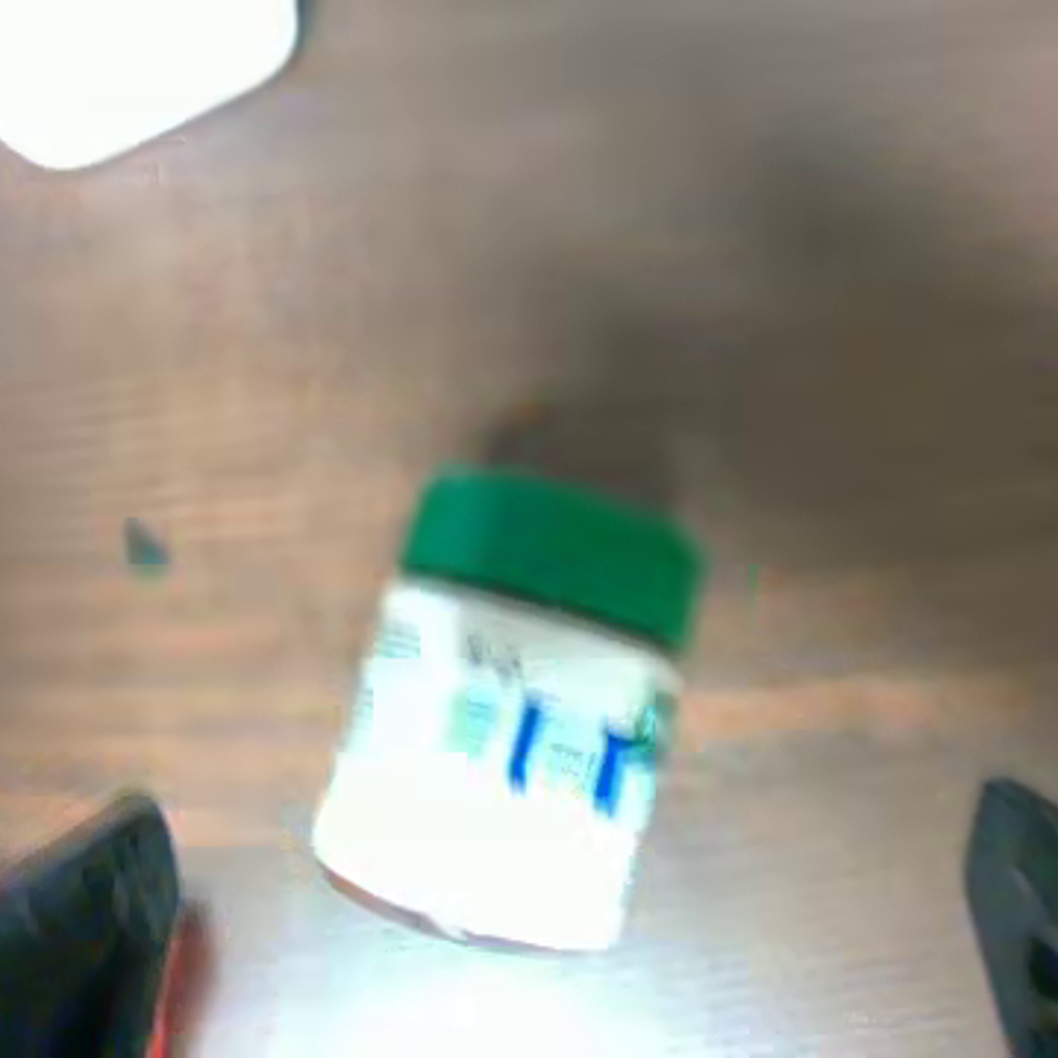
Is the green lid located at (x=518, y=533) the larger one, or is the jar located at (x=486, y=806)?
the jar
gripper aperture needed for the green lid located at (x=518, y=533) in millimeters?
24 mm
Can I get the width of the jar located at (x=486, y=806) in millimeters?
62 mm
What's the camera's distance to the green lid located at (x=518, y=533) in millimeters?
190 mm
